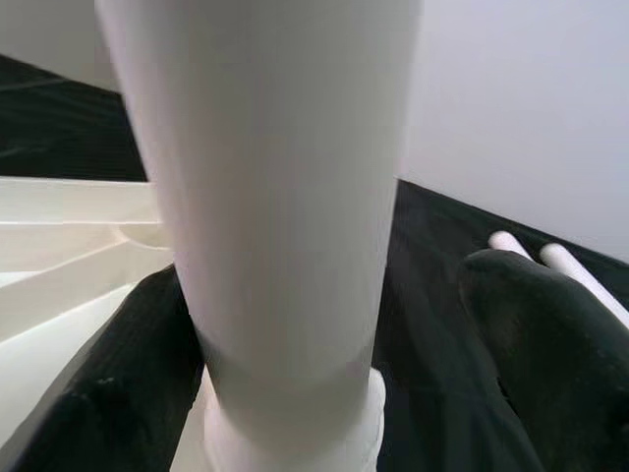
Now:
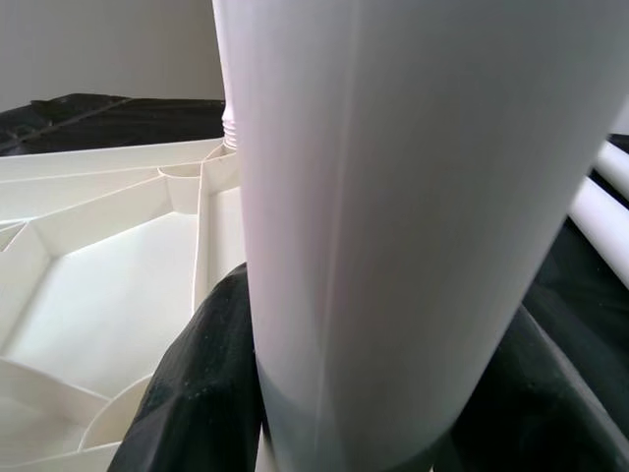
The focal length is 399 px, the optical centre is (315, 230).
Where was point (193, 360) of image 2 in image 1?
on the gripper
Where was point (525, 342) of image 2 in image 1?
on the gripper
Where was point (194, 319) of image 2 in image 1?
on the gripper
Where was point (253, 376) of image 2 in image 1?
on the gripper
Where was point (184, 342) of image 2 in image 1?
on the gripper
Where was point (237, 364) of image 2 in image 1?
on the gripper
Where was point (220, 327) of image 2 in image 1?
on the gripper
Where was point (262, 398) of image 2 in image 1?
on the gripper
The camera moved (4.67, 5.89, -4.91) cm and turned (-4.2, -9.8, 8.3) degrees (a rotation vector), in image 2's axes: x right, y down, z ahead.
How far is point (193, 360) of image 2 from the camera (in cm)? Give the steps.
Match in image 1: it moves with the camera, so can't triangulate
Depth by eye ≈ 5.9 cm
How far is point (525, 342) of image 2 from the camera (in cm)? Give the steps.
Match in image 1: it moves with the camera, so can't triangulate
Depth by eye ≈ 6.1 cm
